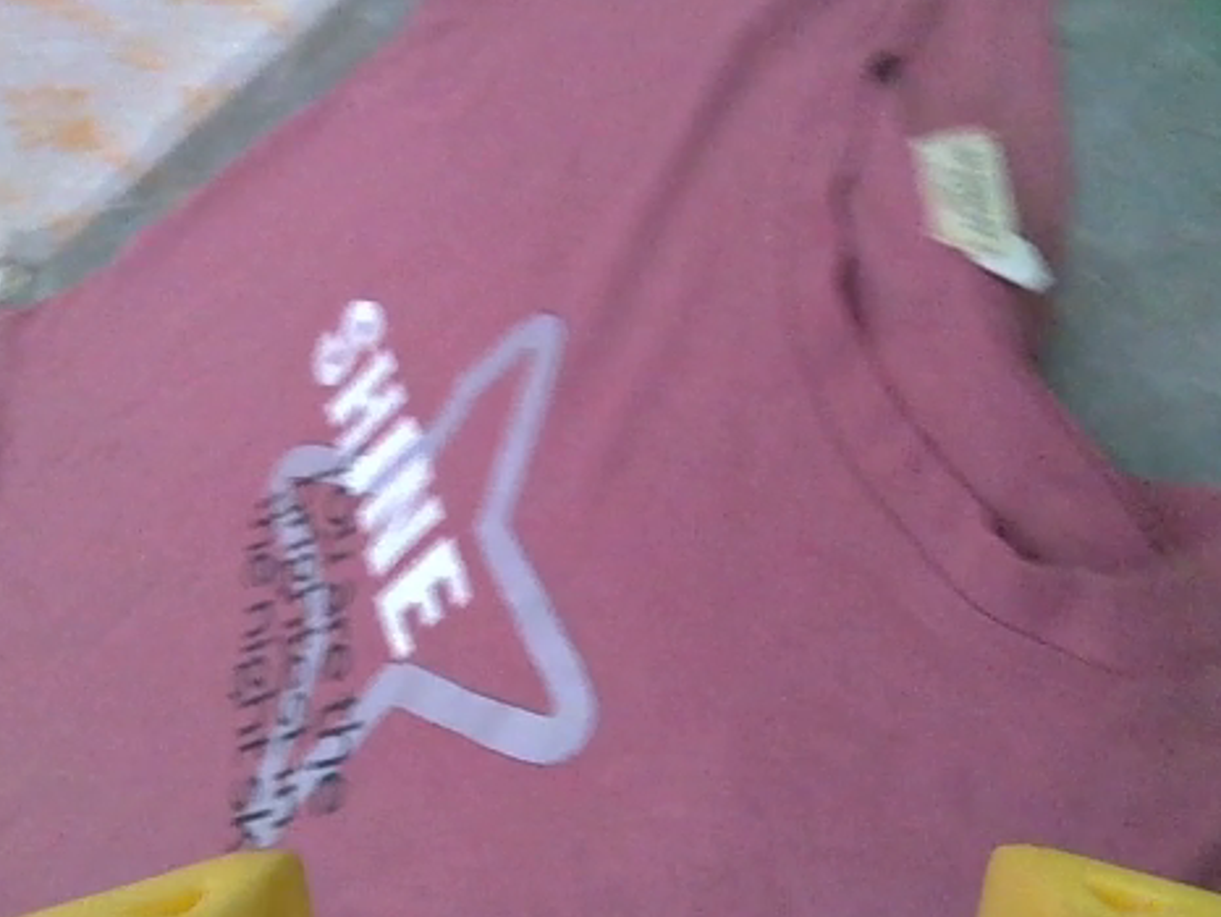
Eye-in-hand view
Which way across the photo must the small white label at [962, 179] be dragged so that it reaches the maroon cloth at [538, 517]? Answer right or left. left
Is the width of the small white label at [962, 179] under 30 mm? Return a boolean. true
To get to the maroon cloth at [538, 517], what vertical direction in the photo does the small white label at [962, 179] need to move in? down
